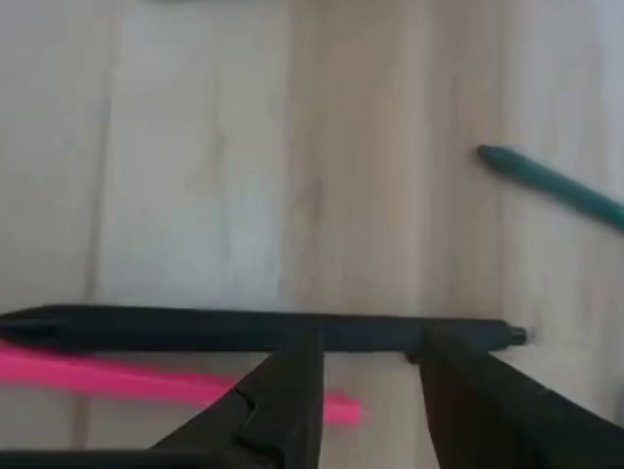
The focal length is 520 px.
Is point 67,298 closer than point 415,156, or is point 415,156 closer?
point 67,298

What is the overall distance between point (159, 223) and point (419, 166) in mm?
79

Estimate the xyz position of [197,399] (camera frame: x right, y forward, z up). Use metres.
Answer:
(-0.027, 0.120, -0.039)

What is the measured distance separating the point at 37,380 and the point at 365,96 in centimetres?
11.0

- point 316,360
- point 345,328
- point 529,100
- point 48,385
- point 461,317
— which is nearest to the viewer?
point 316,360

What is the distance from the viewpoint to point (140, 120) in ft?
0.403

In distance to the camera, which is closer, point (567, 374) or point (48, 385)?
point (48, 385)

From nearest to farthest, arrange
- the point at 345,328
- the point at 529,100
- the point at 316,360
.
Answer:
the point at 316,360
the point at 345,328
the point at 529,100

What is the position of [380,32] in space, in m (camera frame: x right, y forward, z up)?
(0.020, 0.154, 0.060)

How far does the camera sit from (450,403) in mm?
84

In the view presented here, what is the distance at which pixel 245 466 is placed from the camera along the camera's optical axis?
1.72 inches

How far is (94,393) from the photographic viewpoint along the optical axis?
4.44 inches

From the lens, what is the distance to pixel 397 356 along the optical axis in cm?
14.7

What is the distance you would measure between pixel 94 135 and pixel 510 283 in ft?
0.429

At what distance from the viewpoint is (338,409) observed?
133 mm

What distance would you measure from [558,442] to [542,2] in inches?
6.91

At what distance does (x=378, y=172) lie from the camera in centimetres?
15.0

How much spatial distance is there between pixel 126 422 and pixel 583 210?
163 mm

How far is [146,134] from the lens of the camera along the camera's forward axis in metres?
0.123

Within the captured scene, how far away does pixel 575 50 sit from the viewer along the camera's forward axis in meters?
0.192

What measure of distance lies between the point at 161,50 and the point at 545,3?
0.460 ft

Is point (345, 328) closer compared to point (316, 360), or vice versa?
point (316, 360)

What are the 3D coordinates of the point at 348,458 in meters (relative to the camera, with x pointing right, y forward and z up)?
(0.010, 0.138, -0.061)
